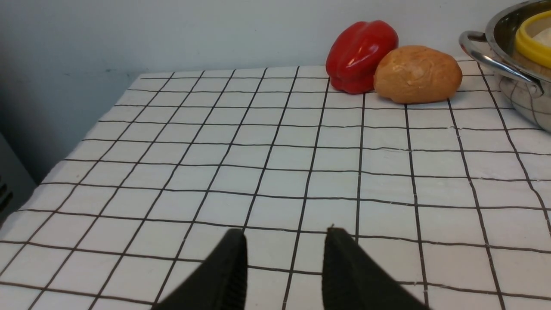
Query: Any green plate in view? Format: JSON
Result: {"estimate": false}
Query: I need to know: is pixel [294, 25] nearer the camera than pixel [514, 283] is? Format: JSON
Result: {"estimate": false}
